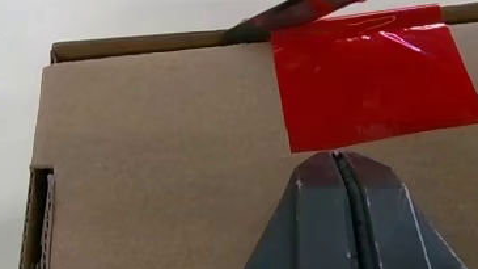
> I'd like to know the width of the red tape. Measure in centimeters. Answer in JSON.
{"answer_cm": 4.5}
